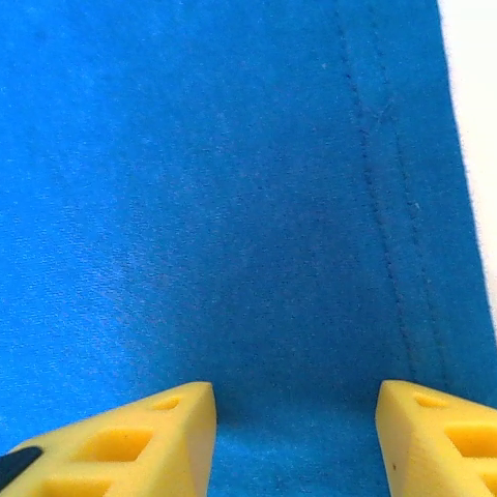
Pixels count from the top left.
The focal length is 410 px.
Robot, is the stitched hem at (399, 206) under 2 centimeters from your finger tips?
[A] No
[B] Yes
A
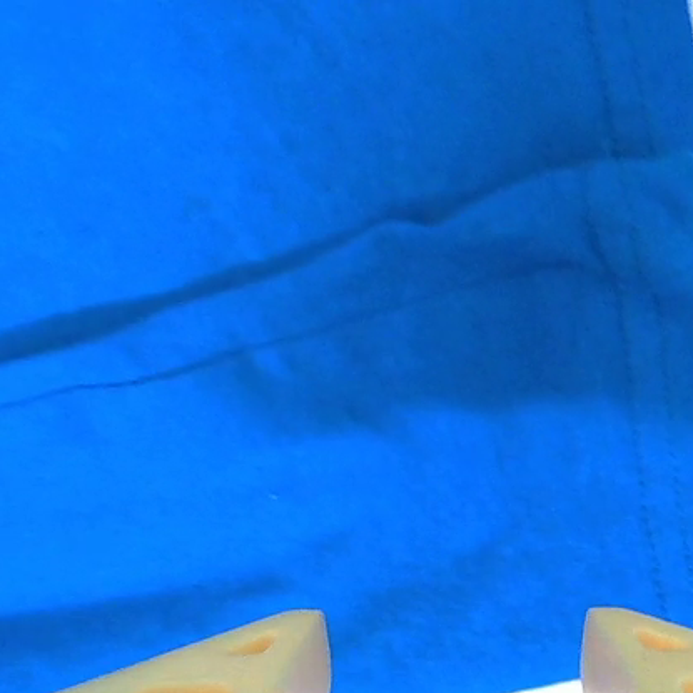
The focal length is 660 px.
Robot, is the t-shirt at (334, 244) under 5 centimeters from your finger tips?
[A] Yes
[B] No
B
